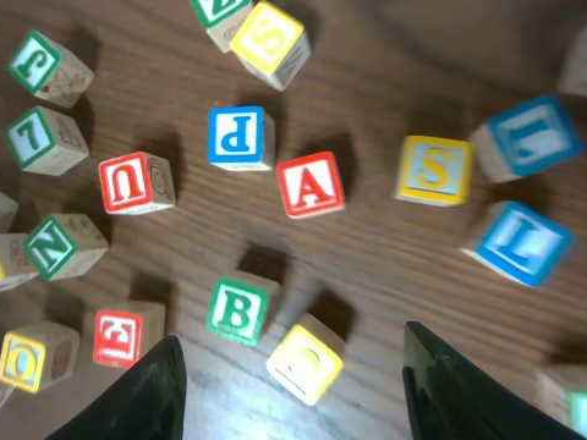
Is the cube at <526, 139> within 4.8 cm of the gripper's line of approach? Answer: no
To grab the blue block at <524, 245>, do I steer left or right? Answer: right
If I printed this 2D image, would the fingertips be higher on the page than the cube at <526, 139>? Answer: no
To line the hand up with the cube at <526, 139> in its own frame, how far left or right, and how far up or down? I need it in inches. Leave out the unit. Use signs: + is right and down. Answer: [4.4, -1.1]
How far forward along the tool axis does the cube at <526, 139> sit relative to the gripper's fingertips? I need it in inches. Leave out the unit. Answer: 4.3
